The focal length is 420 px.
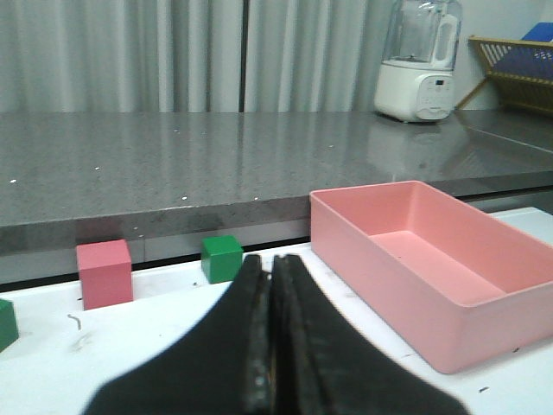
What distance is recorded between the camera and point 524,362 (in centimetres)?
50.8

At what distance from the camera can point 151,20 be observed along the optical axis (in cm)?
111.2

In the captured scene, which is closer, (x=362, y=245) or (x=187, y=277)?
(x=362, y=245)

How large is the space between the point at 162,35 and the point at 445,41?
2.693 ft

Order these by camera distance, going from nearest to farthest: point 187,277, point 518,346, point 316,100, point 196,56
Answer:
point 518,346 < point 187,277 < point 196,56 < point 316,100

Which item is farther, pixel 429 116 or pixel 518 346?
pixel 429 116

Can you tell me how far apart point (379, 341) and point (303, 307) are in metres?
0.47

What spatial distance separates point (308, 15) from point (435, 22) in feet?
1.24

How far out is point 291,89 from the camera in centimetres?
134.6

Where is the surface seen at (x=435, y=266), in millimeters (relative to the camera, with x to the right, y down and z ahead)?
(256, 127, 691)

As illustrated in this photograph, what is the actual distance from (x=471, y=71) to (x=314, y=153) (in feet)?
3.57

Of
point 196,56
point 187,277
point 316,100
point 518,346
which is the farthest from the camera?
point 316,100

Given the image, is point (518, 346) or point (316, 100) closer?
point (518, 346)

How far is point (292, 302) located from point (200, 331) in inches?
0.88

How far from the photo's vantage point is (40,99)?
1.08m

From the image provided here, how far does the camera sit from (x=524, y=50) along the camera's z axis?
1581mm

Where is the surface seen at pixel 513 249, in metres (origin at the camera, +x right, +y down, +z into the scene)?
(0.346, 0.090, 0.626)

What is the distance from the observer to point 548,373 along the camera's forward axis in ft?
1.62

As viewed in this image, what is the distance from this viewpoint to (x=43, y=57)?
3.429 ft

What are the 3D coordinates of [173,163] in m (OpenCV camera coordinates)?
(-0.190, -0.045, 0.775)

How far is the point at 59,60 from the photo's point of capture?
1.03 meters

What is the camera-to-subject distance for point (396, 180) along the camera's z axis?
0.81m

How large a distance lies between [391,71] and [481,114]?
1.660 feet
